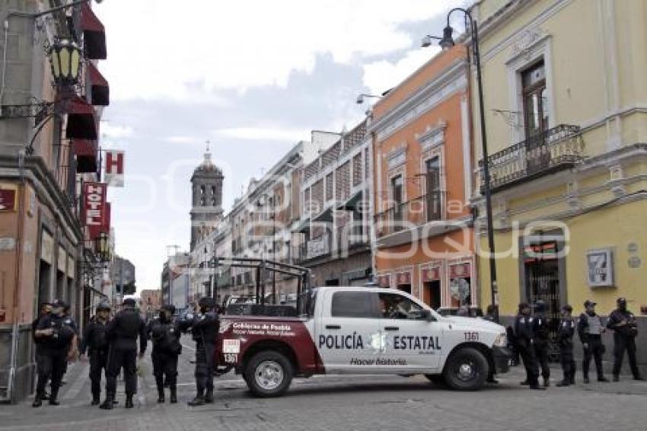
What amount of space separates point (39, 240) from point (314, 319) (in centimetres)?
563

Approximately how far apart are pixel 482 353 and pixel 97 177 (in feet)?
66.3

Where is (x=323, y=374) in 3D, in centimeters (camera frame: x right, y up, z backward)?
(-1, -282, -1268)

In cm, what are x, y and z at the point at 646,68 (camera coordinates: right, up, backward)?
(686, 311, -1514)

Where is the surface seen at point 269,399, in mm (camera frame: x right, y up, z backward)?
(-904, -3097, -12008)

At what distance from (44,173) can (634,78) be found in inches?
478

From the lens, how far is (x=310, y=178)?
131 ft

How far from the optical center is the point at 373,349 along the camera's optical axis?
12.6 metres

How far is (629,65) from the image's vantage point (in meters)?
15.2

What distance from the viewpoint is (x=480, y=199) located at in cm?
2106

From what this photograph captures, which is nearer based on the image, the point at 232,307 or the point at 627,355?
the point at 627,355

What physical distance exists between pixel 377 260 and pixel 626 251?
14.1 meters

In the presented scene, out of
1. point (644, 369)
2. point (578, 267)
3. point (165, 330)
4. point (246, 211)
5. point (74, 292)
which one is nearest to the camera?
point (165, 330)

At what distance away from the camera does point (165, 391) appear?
13992mm

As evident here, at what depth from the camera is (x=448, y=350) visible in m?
12.7

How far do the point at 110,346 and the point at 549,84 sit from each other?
12501 mm

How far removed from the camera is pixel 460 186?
74.1ft

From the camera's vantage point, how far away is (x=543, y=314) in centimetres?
1417

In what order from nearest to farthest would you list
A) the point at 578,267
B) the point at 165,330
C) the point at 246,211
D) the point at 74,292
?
the point at 165,330 < the point at 578,267 < the point at 74,292 < the point at 246,211

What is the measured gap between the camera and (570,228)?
17344mm

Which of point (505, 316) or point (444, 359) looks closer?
point (444, 359)

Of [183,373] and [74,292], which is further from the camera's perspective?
[74,292]

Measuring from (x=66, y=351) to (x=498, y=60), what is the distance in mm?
14134
